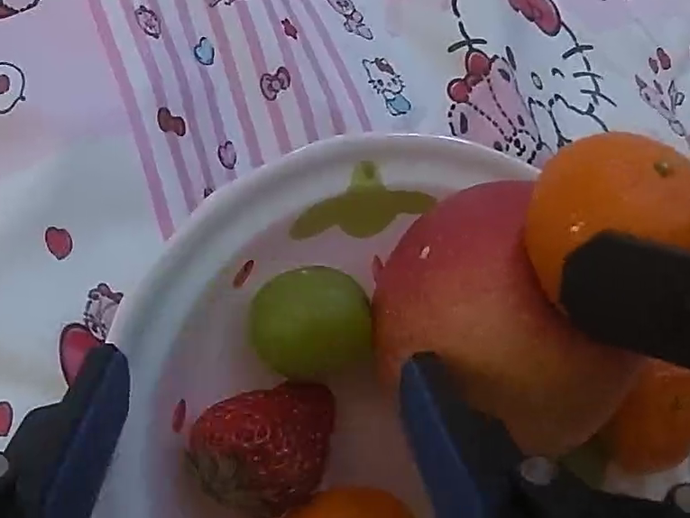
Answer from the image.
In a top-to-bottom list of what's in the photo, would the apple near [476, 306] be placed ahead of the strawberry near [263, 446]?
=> Yes
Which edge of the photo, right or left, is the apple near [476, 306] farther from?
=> Left
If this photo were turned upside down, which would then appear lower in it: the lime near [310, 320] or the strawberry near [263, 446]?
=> The lime
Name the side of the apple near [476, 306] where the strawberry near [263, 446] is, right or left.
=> Left
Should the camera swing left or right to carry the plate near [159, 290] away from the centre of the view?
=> Right
